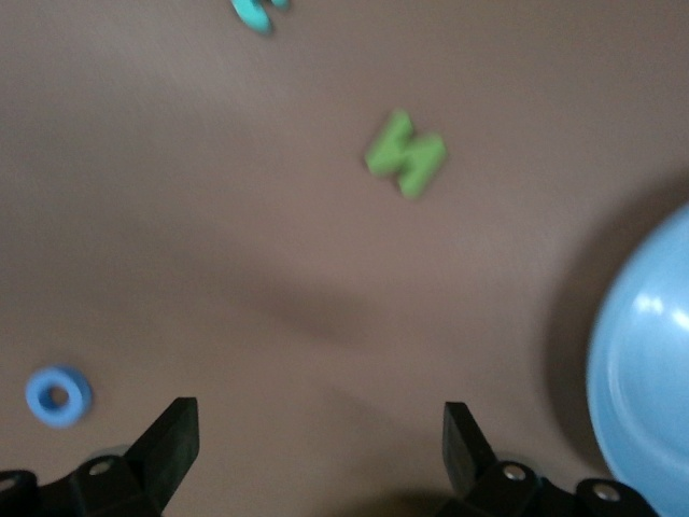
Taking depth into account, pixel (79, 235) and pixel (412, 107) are 19.3 centimetres apart.
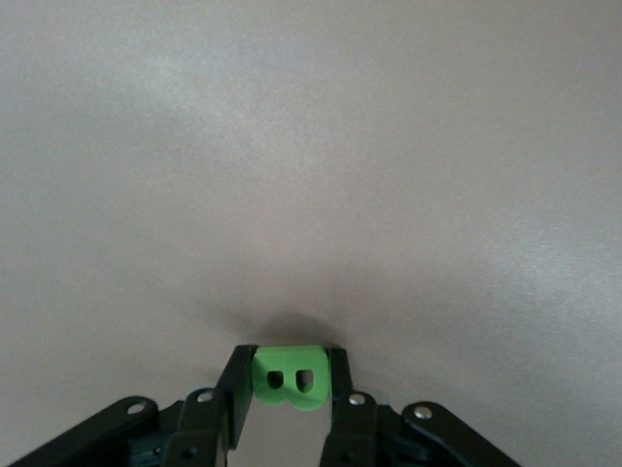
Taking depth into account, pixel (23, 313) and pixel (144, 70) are 11.5 centimetres apart.
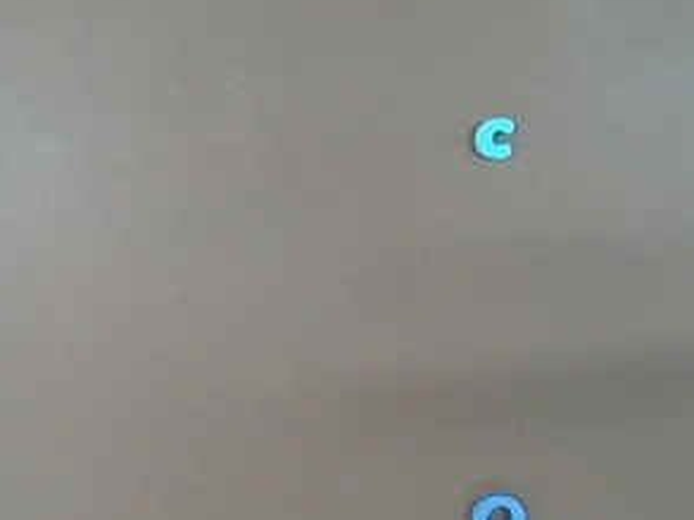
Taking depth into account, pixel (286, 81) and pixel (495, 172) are 14.2 centimetres apart.
